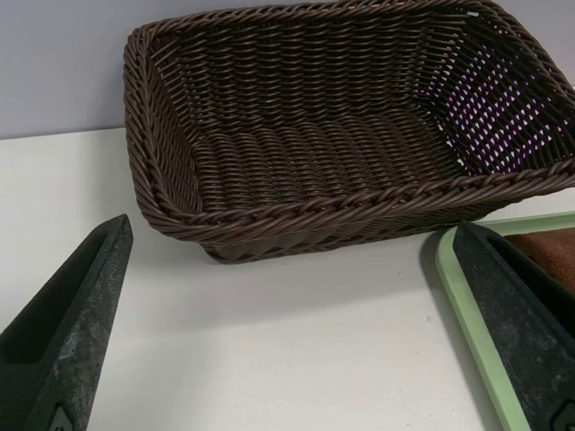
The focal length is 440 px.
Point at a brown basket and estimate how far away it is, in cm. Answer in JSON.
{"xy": [344, 123], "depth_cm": 40.2}
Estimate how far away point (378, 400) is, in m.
0.278
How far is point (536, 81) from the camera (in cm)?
30.6
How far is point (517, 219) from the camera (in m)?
0.339
